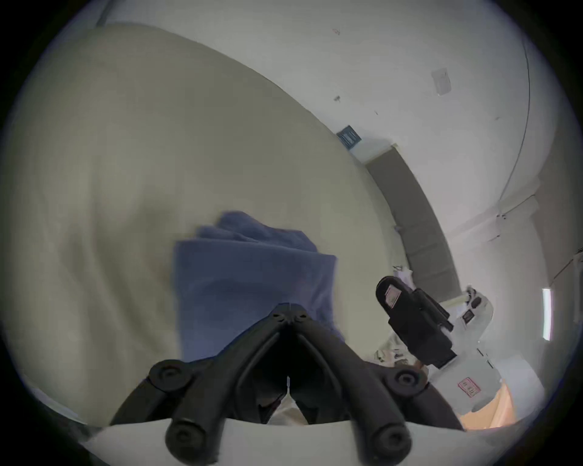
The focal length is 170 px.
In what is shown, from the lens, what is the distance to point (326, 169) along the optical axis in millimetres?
516

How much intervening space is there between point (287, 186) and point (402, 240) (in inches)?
35.33

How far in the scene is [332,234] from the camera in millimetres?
368

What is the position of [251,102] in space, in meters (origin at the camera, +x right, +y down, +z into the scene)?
(-0.107, -0.347, 0.362)

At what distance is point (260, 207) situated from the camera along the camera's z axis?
0.798ft

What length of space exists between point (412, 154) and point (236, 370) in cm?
179.1

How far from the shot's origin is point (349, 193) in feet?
1.904

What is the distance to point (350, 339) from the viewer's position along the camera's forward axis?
0.938 feet

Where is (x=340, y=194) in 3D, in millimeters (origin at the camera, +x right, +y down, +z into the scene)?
(151, -122, 512)

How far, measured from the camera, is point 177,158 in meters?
0.168

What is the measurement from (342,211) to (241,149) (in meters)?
0.312

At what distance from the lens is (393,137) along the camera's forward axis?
1.064m

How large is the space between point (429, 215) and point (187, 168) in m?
1.149

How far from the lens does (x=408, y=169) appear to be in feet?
3.177

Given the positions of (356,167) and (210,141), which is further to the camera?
(356,167)

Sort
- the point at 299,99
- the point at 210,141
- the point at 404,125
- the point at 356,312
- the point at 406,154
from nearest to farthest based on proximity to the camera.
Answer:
the point at 210,141 < the point at 356,312 < the point at 299,99 < the point at 404,125 < the point at 406,154

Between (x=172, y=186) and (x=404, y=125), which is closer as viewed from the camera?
(x=172, y=186)

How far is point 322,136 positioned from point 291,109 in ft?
0.616

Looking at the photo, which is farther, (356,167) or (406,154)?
(406,154)

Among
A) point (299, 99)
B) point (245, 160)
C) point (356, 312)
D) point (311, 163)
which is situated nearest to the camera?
point (245, 160)

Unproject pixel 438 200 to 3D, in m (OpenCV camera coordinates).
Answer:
(1.452, -0.332, 1.291)

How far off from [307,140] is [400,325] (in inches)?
21.66

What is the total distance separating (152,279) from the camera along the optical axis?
11.4 cm
